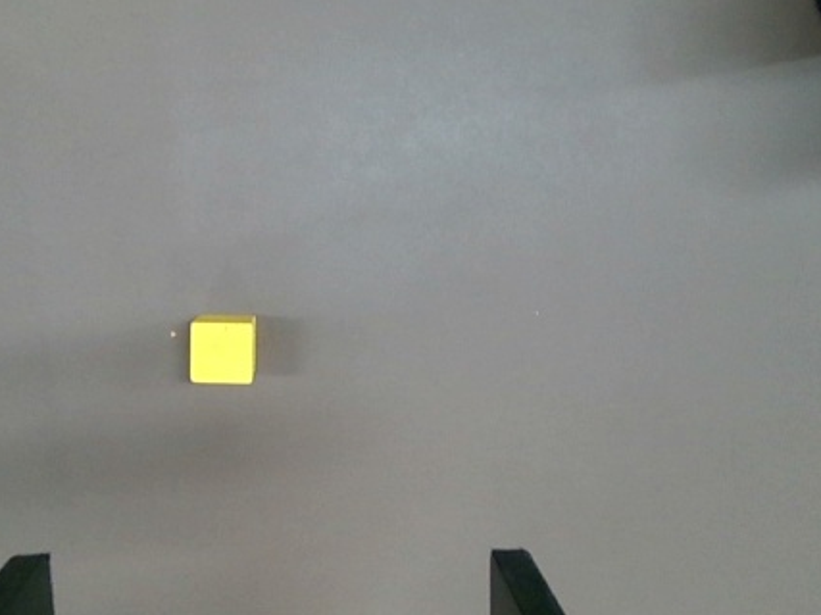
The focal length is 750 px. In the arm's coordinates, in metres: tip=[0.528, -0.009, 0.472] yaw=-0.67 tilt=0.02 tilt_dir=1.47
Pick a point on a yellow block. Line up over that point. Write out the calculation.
Yellow block: pixel (222, 341)
Going straight down, the gripper lands at: (311, 311)
Error right in the picture ≈ -0.071 m
Error up in the picture ≈ -0.017 m
Picture right, in the arm's axes = (cos(yaw), sin(yaw)) = (cos(-0.67), sin(-0.67)) = (0.784, -0.621)
Picture up, in the arm's axes = (-sin(yaw), cos(yaw)) = (0.621, 0.784)
Move = error right * picture right + error up * picture up = -0.071 * (0.784, -0.621) + (-0.017) * (0.621, 0.784) = (-0.066, 0.031) m
Target = tip + move = (0.528, -0.009) + (-0.066, 0.031) = (0.462, 0.022) m
Length of the move = sqrt((-0.066)^2 + 0.031^2) = 0.073 m
Already lined up (within 0.02 m)? 0.073 >= 0.02, so no
